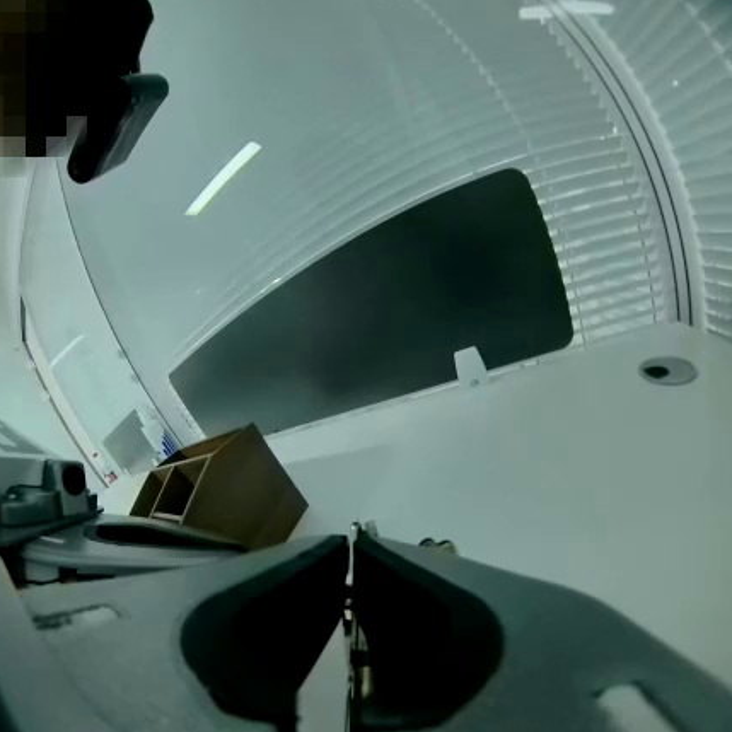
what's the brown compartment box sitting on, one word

Table

Width of the dark panel at pixel x=386, y=302 greater than 30 centimetres? Return JSON.

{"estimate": false}

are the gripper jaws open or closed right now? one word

Closed

I want to know how far the dark panel at pixel x=386, y=302 is from the camera. [cm] Return JSON.

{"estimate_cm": 36.0}

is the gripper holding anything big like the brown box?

No, not the box

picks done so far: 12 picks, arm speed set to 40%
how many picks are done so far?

12 picks are done so far.

